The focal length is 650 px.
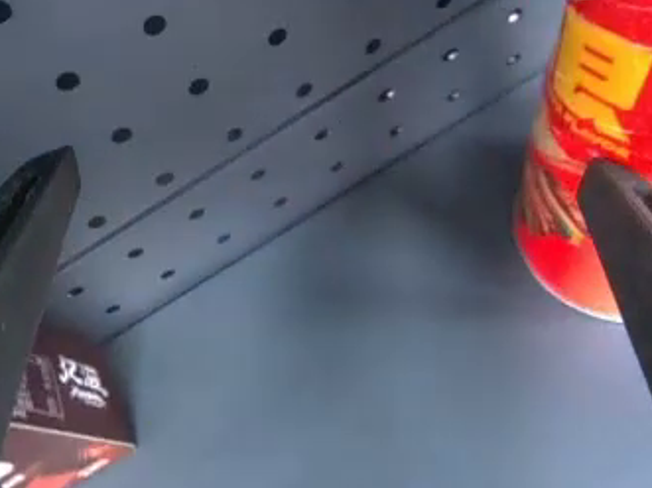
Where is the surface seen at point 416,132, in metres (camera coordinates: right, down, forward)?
(0.033, -0.041, 0.241)

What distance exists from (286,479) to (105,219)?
0.339ft

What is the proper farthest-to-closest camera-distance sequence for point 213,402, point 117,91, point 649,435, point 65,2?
1. point 213,402
2. point 649,435
3. point 117,91
4. point 65,2

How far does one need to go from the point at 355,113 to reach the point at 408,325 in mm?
75

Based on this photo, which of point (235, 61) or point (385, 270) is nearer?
point (235, 61)

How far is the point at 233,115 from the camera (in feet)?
0.618

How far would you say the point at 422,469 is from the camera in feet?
0.691

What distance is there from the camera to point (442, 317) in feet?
0.744

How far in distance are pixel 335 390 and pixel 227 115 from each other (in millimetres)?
101

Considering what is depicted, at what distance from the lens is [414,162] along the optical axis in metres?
0.251

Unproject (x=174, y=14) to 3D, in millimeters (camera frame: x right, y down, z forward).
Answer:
(-36, -55, 152)

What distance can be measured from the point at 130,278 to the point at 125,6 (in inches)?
4.34

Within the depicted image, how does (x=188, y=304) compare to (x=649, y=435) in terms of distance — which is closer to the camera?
(x=649, y=435)

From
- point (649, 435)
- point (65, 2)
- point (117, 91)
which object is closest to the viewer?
point (65, 2)

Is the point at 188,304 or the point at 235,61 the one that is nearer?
the point at 235,61

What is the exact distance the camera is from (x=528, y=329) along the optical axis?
8.65 inches

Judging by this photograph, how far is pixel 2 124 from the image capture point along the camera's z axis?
0.153m

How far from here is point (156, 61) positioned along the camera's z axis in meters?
0.160

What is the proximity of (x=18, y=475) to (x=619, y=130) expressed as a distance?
0.190 metres

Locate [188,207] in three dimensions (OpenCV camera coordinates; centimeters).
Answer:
(-4.5, -1.2, 21.2)

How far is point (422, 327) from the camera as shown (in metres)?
0.227

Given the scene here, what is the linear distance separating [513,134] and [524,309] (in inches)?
2.65

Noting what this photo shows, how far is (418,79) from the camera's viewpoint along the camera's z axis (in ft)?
0.709
